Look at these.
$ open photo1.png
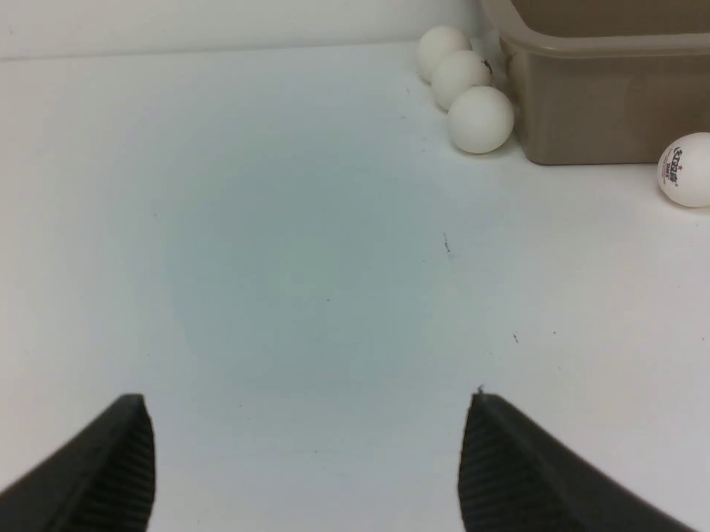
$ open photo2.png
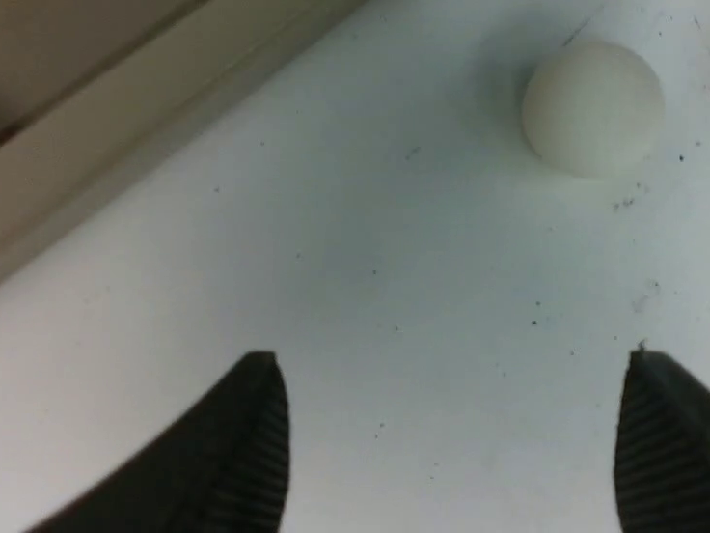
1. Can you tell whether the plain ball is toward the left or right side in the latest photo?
right
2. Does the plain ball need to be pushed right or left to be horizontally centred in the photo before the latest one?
left
